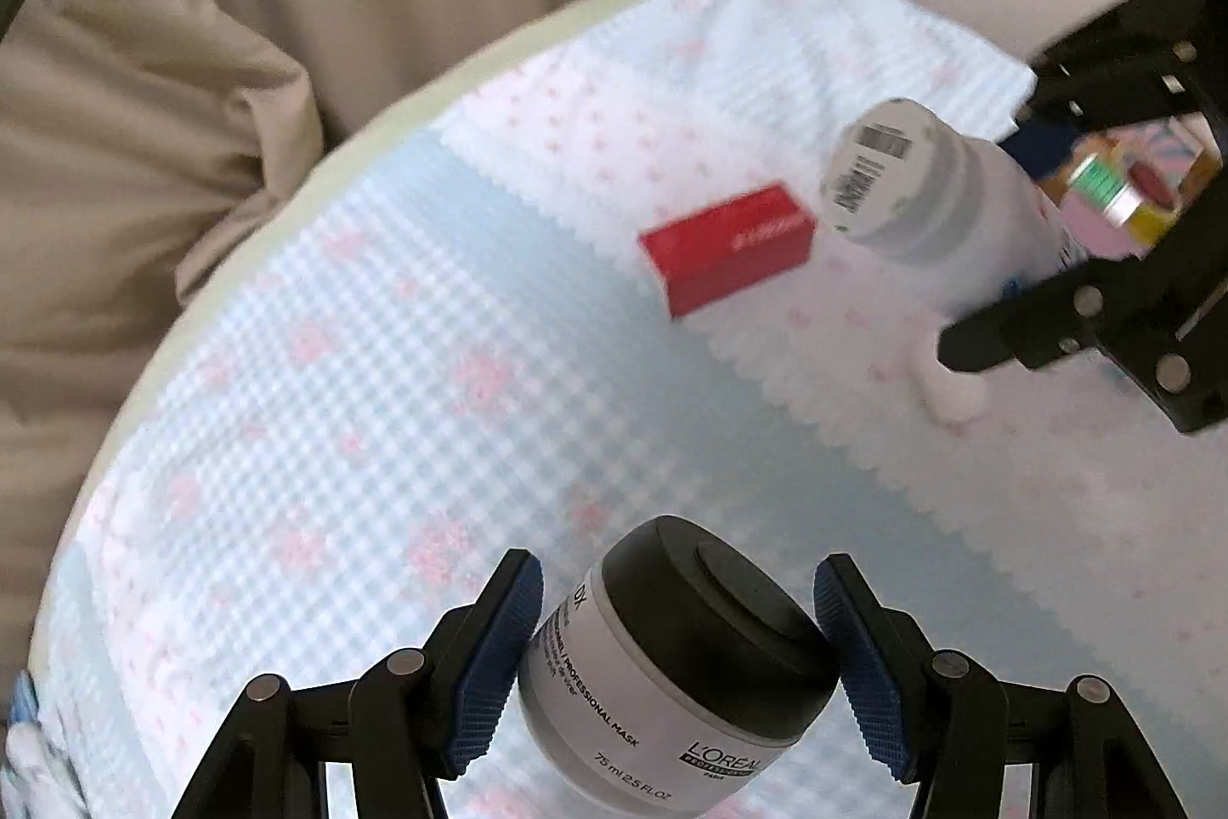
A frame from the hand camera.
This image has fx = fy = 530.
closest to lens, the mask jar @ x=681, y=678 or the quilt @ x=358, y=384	mask jar
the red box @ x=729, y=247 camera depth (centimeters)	26.5
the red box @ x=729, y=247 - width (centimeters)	4.9
